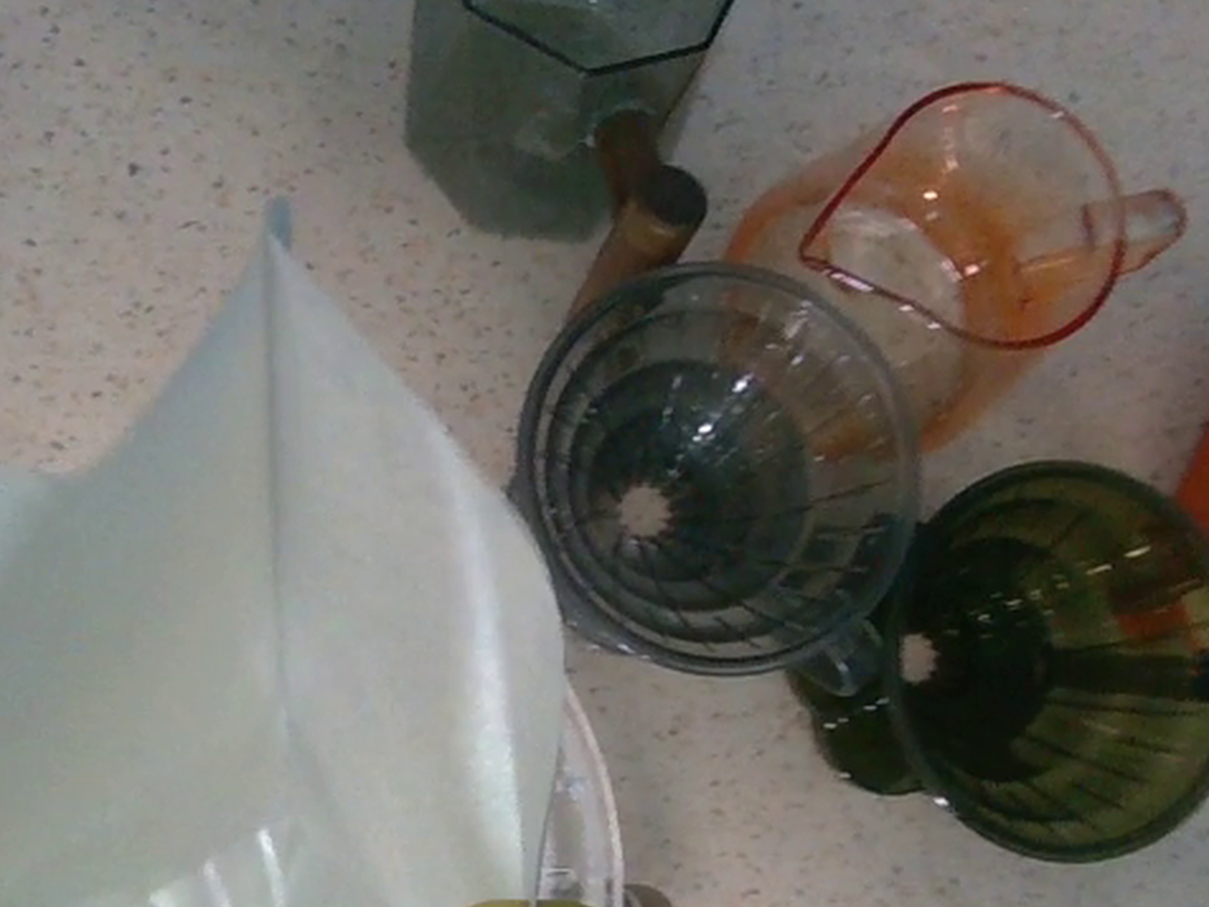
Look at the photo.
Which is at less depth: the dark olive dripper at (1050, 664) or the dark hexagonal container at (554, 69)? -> The dark hexagonal container.
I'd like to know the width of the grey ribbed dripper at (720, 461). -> Approx. 10.5 cm.
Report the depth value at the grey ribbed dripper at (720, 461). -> Approx. 30.7 cm.
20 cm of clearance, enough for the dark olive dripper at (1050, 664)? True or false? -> True.
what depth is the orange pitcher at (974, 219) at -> Approx. 33.4 cm.
